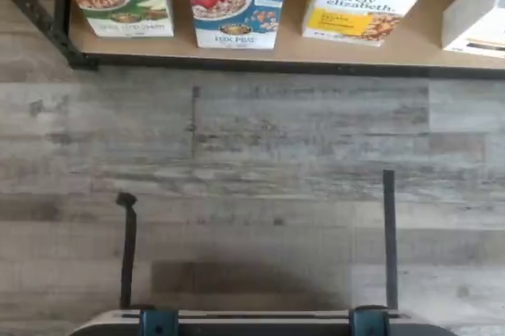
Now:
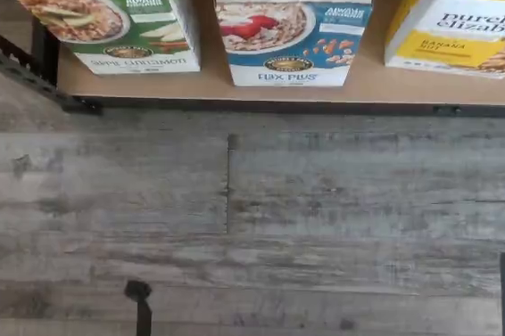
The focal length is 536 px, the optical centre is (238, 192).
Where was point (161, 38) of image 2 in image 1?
[151, 8]
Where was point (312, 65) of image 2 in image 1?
[251, 30]
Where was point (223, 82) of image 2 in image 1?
[190, 44]
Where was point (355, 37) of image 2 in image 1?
[277, 9]
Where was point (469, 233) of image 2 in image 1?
[362, 157]
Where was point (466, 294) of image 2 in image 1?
[359, 199]
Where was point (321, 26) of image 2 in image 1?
[255, 1]
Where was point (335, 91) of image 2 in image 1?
[268, 52]
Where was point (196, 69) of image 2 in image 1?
[171, 34]
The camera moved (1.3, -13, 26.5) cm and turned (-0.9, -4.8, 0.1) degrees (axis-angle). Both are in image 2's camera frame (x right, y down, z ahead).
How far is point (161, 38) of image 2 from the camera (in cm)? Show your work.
In image 1: (151, 8)
Lens distortion: small
With the camera's turn undone = (151, 8) rotated by (0.9, 4.8, -0.1) degrees = (196, 1)
Parallax in y = 1 - 38 = -37 px
Pixels from centre = 1 - 192 = -191 px
Depth = (focal length * move down - pixels from centre * move ahead) / parallax = (536 * (-13) - (-191) * 26.5) / (-37) = (-6968 - (-5061.5)) / (-37) = -1906.5 / (-37) = 51.5 cm
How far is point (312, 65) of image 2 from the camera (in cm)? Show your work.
In image 1: (251, 30)
Lens distortion: small
With the camera's turn undone = (251, 30) rotated by (0.9, 4.8, -0.1) degrees = (296, 20)
Parallax in y = 20 - 65 = -45 px
Pixels from centre = 20 - 192 = -172 px
Depth = (focal length * move down - pixels from centre * move ahead) / parallax = (536 * (-13) - (-172) * 26.5) / (-45) = (-6968 - (-4558)) / (-45) = -2410 / (-45) = 53.6 cm
